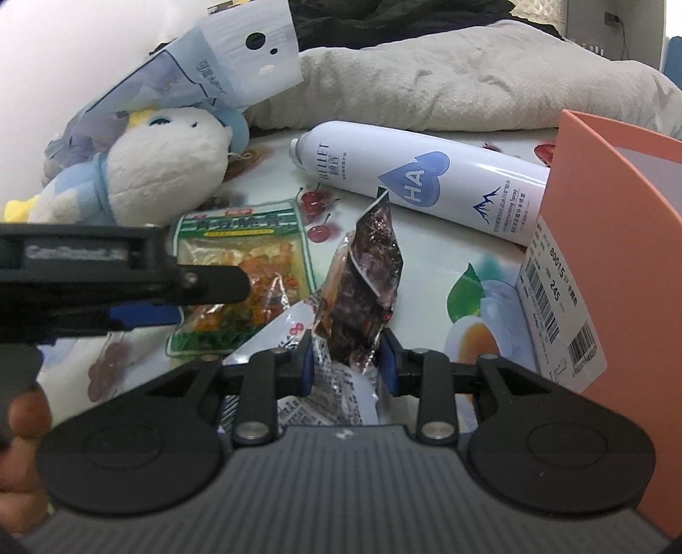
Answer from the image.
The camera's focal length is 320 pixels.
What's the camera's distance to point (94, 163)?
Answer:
approx. 206 mm
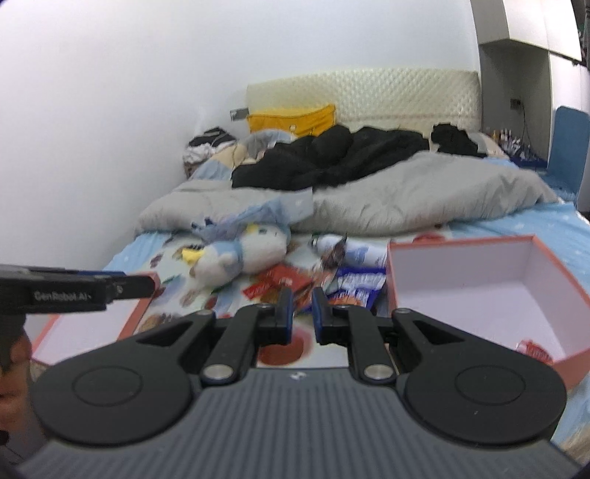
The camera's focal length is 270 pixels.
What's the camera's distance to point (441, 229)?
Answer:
approx. 687 mm
